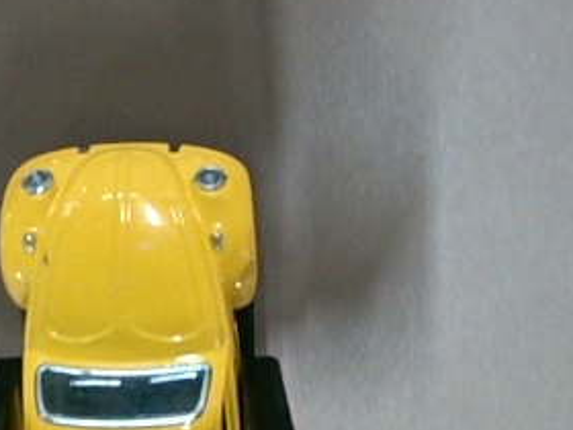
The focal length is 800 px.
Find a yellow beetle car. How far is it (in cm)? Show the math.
Location: (127, 240)
Endpoints: (23, 368), (236, 368)
Size in pixels = 236 − 23 = 213 px
Actual size ≈ 3.4 cm
Distance = focal length × actual size / size in pixels = 800 × 3.4 / 213 = 12.8 cm
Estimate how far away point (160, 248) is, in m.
0.128
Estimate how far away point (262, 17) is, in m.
0.149
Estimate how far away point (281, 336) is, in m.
0.160
